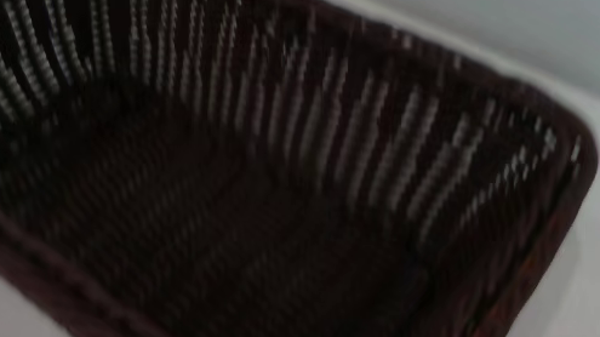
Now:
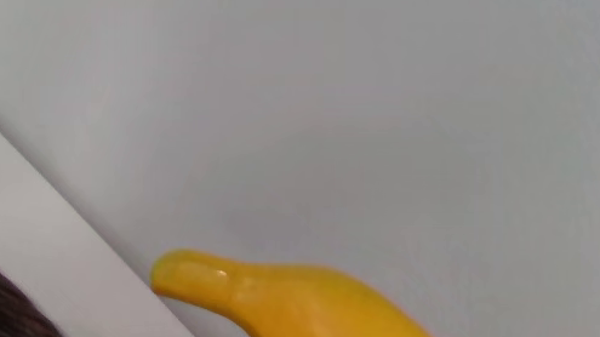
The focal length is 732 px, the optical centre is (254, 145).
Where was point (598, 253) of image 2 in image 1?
out of view
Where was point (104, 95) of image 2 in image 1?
out of view
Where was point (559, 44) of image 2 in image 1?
out of view
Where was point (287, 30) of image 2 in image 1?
out of view
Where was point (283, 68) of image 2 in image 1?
out of view
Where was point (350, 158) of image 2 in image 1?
out of view
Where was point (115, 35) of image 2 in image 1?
out of view
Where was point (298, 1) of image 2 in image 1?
out of view
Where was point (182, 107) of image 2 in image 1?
out of view
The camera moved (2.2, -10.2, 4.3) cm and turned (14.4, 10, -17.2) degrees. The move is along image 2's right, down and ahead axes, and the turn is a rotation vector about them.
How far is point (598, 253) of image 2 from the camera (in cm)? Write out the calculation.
In image 1: out of view, so can't triangulate
Depth by eye ~ 34.5 cm
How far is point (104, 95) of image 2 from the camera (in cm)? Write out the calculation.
In image 1: out of view, so can't triangulate
Depth by eye ~ 52.4 cm
